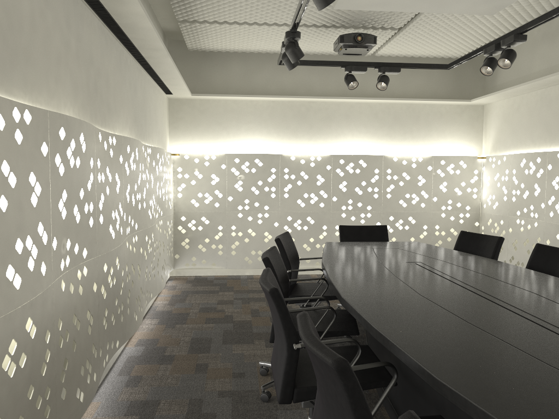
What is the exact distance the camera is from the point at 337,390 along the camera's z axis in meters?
1.16

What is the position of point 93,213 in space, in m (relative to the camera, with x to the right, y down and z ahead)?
(-0.91, 0.02, 2.38)

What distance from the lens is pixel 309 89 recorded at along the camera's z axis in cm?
558

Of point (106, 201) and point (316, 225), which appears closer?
point (106, 201)

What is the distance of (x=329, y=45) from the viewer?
490cm

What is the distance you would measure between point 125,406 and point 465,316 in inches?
67.7

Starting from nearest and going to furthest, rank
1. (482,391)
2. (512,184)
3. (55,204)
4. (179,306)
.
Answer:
(482,391) < (55,204) < (179,306) < (512,184)

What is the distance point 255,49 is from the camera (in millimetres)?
5121

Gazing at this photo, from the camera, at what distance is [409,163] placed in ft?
18.4

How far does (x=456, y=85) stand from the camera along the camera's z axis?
5.73m

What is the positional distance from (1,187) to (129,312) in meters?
1.87

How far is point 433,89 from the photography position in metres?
5.71

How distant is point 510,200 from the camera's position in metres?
5.09

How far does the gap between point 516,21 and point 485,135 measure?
1.81 m

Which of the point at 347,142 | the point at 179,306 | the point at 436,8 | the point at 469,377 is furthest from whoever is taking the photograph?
the point at 347,142

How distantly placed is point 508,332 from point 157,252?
328 centimetres

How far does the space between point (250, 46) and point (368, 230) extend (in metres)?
2.31

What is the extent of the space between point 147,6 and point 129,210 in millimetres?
1991

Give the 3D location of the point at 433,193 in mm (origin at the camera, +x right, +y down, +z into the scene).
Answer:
(1800, -188, 5651)

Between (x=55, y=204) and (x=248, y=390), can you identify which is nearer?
(x=55, y=204)

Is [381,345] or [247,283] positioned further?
[247,283]

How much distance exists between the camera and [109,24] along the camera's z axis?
2.75 m

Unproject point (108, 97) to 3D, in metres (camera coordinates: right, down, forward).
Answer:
(-1.02, -0.66, 2.88)
